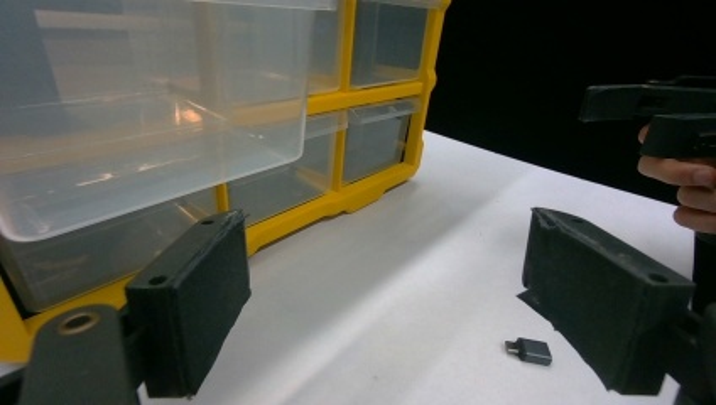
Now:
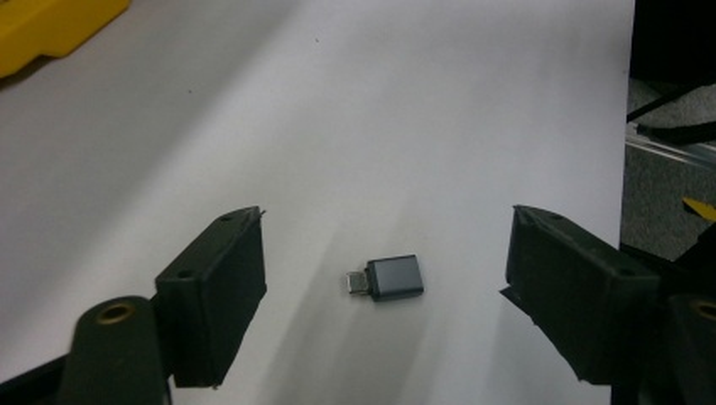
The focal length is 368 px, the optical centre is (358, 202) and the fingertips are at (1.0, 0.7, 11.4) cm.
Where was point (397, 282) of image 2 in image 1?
[536, 353]
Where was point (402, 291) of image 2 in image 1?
[539, 357]
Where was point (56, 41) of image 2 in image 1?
[354, 204]
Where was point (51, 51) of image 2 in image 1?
[349, 209]
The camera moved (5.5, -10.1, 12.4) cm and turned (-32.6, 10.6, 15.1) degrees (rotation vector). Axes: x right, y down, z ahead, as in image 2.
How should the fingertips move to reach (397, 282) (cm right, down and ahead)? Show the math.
In image 1: (536, 353)
Lens distortion: small
Without the rotation = (536, 353) rotated by (32.6, -10.6, -15.1) degrees = (456, 96)
Shift in y = 96 − 282 = -186 px
Pixels from centre = 96 − 202 = -106 px
Depth = (focal length × move down − pixels from centre × move ahead) ÷ shift = (368 × (-10.1) − (-106) × 12.4) ÷ (-186) = (-3716.8 − (-1314.4)) ÷ (-186) = -2402.4 ÷ (-186) = 12.9 cm
Right of the camera = (x − centre x) × depth ÷ focal length = (397 − 358) × 12.9 ÷ 368 = 1.4 cm
Down from the camera = (y − centre y) × depth ÷ focal length = (282 − 202) × 12.9 ÷ 368 = 2.8 cm
From the fingertips = (right, down, depth) − fingertips = (1.4, 2.8, 12.9) − (1.0, 0.7, 11.4) = (0.4, 2.1, 1.5) cm
Would closing now pinch that exact spot? no
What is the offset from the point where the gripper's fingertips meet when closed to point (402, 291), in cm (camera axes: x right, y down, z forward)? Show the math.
In image 1: (539, 357)
Lens distortion: small
Without the rotation = (539, 357) rotated by (32.6, -10.6, -15.1) degrees = (459, 99)
Shift in y = 99 − 291 = -192 px
Pixels from centre = 99 − 202 = -103 px
Depth = (focal length × move down − pixels from centre × move ahead) ÷ shift = (368 × (-10.1) − (-103) × 12.4) ÷ (-192) = (-3716.8 − (-1277.2)) ÷ (-192) = -2439.6 ÷ (-192) = 12.7 cm
Right of the camera = (x − centre x) × depth ÷ focal length = (402 − 358) × 12.7 ÷ 368 = 1.5 cm
Down from the camera = (y − centre y) × depth ÷ focal length = (291 − 202) × 12.7 ÷ 368 = 3.1 cm
From the fingertips = (right, down, depth) − fingertips = (1.5, 3.1, 12.7) − (1.0, 0.7, 11.4) = (0.5, 2.4, 1.3) cm
Would closing now pinch that exact spot? no
